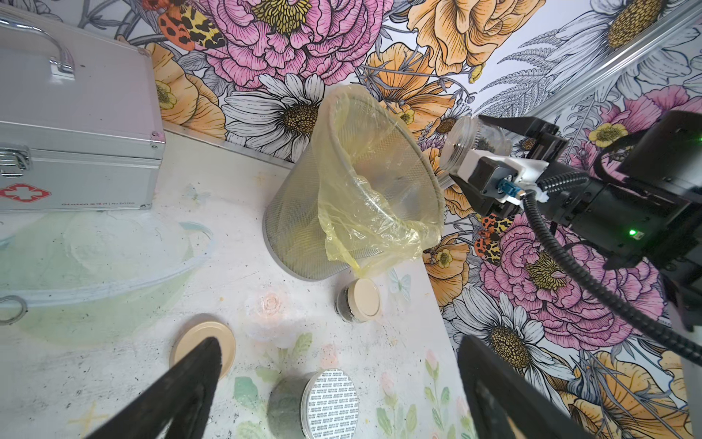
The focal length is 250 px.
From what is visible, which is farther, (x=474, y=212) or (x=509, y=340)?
(x=474, y=212)

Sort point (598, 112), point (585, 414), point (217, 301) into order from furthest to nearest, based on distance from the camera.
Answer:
point (598, 112) → point (585, 414) → point (217, 301)

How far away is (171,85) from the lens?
0.452 metres

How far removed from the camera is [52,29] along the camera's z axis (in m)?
0.274

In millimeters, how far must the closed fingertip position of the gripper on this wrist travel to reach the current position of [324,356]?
426

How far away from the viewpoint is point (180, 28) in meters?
0.385

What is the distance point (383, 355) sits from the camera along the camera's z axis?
555mm

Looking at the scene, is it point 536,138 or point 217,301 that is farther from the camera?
point 217,301

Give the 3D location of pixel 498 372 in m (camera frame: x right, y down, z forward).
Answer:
(0.047, 0.045, 0.074)

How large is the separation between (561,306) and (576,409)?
0.212 m

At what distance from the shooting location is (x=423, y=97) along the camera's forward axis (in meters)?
0.596

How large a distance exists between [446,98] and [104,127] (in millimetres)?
653

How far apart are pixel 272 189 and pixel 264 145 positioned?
0.381ft

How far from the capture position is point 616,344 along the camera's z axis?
543mm

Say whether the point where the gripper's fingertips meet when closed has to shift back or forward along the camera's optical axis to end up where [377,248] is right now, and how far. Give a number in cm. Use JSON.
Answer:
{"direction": "forward", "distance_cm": 22.7}

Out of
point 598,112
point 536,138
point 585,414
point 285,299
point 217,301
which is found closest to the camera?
point 536,138

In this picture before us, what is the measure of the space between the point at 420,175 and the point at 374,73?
8.81 inches

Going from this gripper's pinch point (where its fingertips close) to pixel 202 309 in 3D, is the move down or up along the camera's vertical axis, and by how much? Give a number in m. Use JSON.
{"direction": "down", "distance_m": 0.089}

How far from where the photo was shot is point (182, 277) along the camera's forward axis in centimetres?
38.1

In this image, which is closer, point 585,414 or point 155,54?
point 155,54

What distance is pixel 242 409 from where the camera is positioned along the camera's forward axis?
35.4cm

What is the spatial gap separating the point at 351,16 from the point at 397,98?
0.680 ft

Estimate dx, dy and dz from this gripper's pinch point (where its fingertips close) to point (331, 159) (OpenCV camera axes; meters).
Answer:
(-0.016, -0.115, 0.225)

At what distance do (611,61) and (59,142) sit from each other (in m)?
1.058

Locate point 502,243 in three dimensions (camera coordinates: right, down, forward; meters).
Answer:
(0.481, 0.086, 0.743)

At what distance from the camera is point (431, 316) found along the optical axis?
2.409 feet

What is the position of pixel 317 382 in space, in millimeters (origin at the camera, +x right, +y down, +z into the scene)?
(-34, 208, 322)
